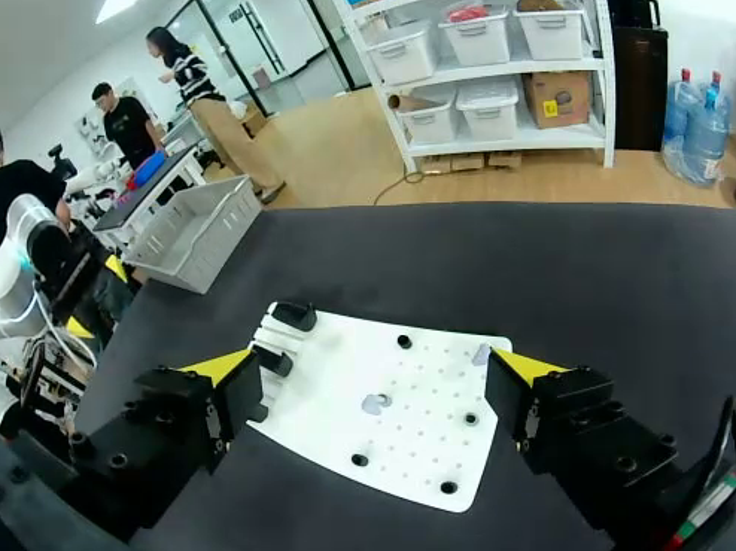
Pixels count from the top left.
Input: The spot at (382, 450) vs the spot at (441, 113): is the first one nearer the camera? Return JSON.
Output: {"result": true}
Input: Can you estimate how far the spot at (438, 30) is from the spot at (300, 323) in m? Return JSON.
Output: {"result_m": 1.61}
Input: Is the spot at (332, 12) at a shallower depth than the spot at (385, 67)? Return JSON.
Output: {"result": false}
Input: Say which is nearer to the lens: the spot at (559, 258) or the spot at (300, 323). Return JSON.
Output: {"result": "spot at (559, 258)"}
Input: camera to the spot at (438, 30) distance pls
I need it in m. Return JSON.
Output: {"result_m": 1.21}
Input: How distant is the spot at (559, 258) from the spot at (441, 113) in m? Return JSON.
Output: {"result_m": 1.37}
